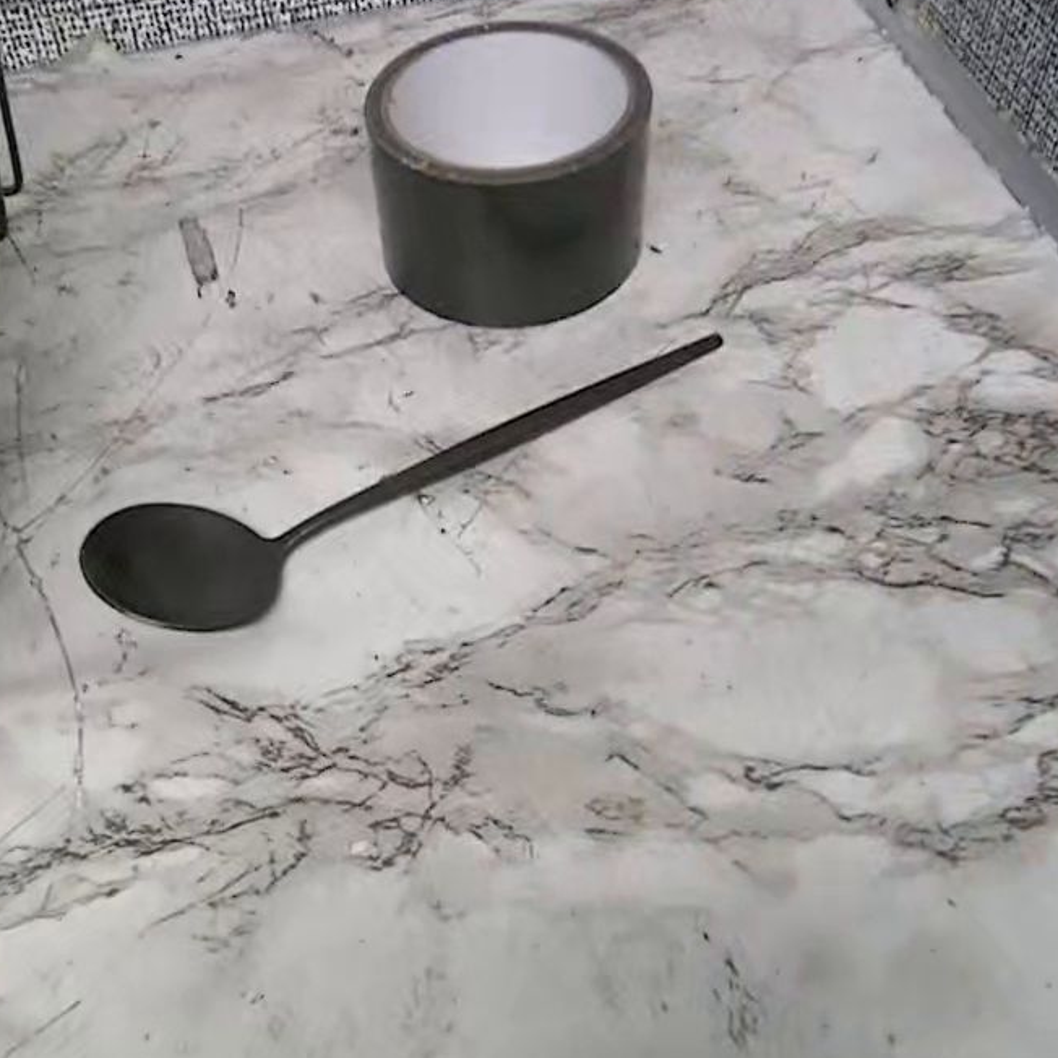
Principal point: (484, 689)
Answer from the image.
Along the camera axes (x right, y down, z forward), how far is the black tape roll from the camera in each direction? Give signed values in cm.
(1.1, -12.0, 34.2)
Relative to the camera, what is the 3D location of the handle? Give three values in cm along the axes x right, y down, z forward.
(3.7, -7.5, 33.6)
